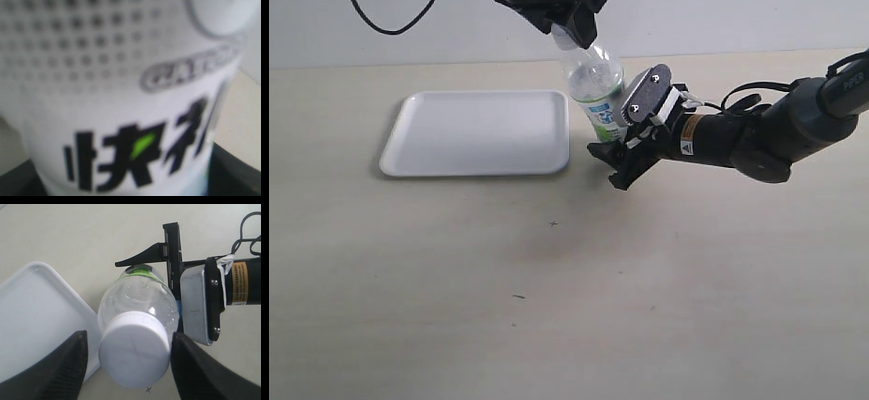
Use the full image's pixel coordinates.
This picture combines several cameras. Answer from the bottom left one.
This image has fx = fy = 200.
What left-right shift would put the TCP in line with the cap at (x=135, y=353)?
right by 1 mm
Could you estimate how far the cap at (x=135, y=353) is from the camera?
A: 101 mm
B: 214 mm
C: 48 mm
A
